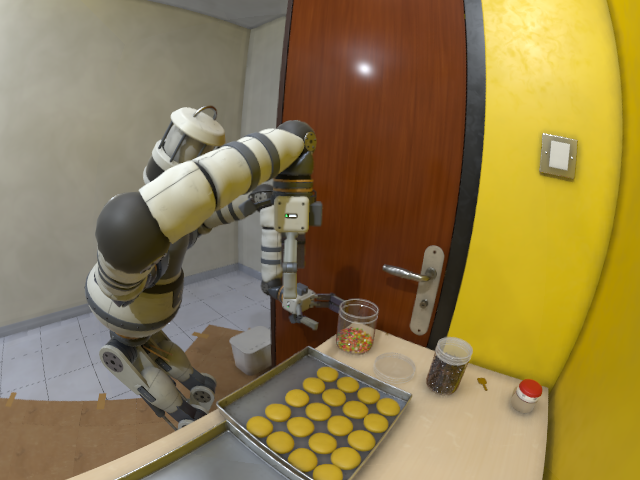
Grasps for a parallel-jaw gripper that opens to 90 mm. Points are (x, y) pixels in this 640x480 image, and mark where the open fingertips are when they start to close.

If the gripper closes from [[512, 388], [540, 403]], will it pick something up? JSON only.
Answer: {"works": true}

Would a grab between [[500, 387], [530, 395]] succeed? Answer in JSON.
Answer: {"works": false, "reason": "finger_hits_object"}

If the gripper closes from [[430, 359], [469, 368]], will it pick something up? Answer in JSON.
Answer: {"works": true}

